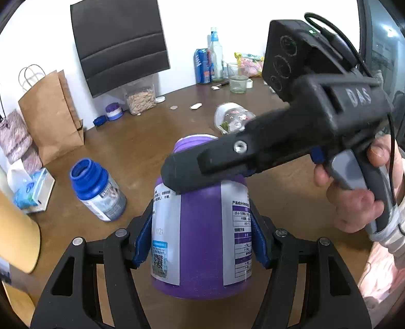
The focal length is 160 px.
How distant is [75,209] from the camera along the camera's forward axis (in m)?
0.232

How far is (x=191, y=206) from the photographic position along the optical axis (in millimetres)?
74

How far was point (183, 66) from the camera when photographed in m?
0.576

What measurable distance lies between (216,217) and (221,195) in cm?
1.3

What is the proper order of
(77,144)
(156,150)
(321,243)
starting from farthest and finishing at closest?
(77,144)
(156,150)
(321,243)

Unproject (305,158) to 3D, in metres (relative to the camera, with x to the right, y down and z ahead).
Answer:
(0.216, -0.011, 0.283)

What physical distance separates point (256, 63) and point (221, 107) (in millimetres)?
601

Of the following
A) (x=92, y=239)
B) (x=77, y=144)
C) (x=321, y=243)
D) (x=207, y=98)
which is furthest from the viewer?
(x=207, y=98)

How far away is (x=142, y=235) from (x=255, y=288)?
0.532 ft

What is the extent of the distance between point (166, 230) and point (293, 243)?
0.065m

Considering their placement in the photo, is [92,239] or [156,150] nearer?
[92,239]

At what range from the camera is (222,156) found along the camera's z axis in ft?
0.217

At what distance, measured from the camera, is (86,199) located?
0.172 metres

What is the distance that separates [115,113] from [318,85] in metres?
0.575

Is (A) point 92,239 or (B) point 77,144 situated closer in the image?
(A) point 92,239

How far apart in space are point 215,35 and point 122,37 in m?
0.411

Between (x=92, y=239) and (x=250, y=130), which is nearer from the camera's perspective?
(x=250, y=130)

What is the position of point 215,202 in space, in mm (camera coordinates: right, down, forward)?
(6, 19, 77)

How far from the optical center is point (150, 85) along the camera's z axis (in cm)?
45.5

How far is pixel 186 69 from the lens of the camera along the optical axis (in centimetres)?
59.3

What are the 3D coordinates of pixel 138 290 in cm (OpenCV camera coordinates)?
(-8.1, 16.4, 14.4)

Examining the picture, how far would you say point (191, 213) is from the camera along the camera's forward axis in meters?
0.073

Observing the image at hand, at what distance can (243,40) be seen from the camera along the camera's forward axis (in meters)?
0.624
